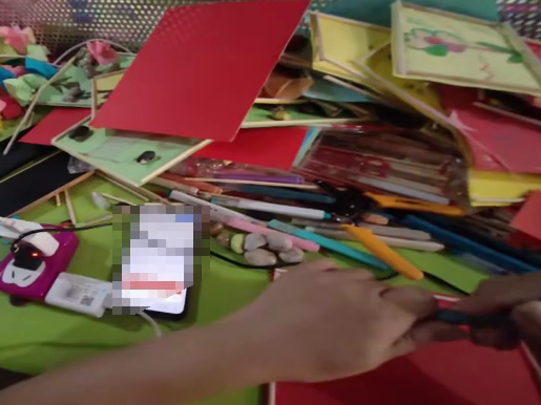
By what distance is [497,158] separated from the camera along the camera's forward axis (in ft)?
1.305

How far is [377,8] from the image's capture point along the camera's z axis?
50.3cm

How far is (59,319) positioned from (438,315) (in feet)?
0.936

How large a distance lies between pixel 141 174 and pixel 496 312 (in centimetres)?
27.9

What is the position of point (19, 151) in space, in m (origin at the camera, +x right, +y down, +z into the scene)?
(-0.345, -0.099, 0.388)

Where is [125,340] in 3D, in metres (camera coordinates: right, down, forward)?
(-0.125, 0.170, 0.284)

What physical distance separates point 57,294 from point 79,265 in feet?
0.182

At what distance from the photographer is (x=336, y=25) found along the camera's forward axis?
438mm

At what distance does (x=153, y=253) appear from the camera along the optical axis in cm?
35.1

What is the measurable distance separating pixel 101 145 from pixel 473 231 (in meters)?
0.417

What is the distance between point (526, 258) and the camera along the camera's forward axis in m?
0.441

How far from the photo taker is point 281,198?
1.347 feet

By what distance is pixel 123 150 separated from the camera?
357mm

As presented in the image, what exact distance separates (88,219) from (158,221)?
8.8 cm

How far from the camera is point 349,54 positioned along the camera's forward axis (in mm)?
406

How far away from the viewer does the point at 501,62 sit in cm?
44.9

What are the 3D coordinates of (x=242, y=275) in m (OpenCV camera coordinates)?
(-0.028, 0.100, 0.359)
